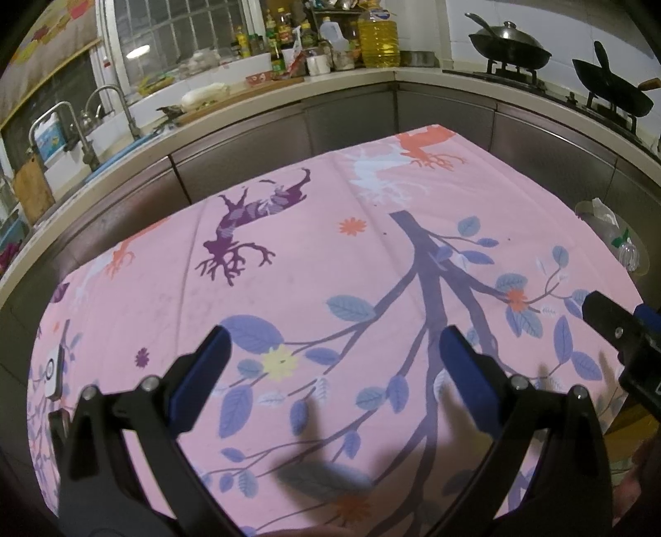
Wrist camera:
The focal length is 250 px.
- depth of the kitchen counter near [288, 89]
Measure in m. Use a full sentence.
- The kitchen counter near [288, 89] sits 0.554 meters from the camera.
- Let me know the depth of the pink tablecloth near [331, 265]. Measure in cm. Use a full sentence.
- Along the camera's viewing axis, the pink tablecloth near [331, 265] is 27.0 centimeters out.
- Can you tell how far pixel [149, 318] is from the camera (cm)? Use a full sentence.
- The camera sees pixel [149, 318] at a depth of 25.4 centimeters.
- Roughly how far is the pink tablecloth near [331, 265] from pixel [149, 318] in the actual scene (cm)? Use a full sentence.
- distance from the pink tablecloth near [331, 265] to pixel [149, 318] is roughly 24.0 centimeters
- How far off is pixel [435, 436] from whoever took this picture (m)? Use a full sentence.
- Pixel [435, 436] sits 0.148 meters from the camera.
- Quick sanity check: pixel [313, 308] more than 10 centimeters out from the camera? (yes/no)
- Yes
